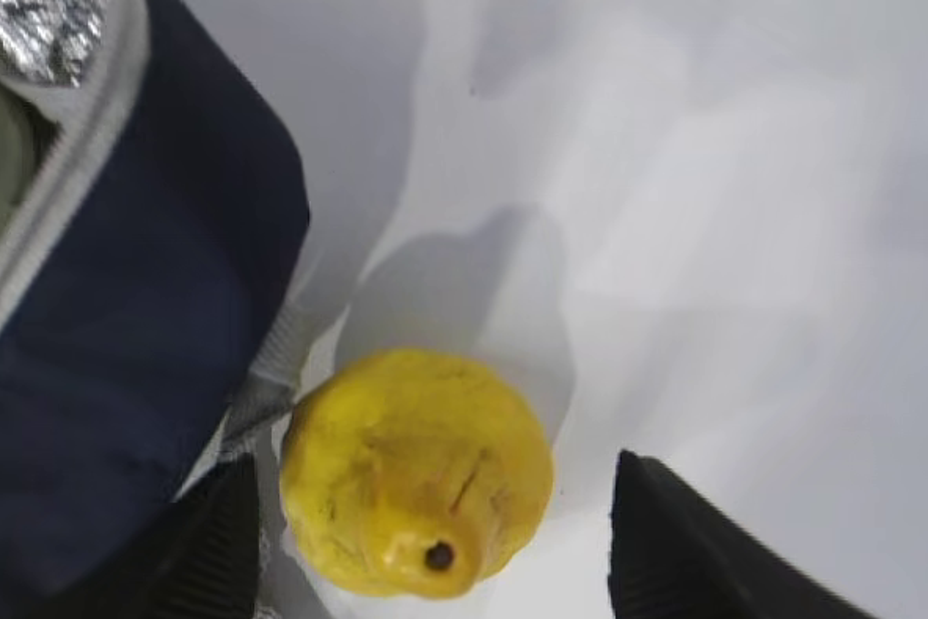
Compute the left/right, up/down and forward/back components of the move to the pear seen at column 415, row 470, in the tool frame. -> 0.2 cm to the left, 3.6 cm down, 6.5 cm forward
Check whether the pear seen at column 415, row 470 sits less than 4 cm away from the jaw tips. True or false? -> false
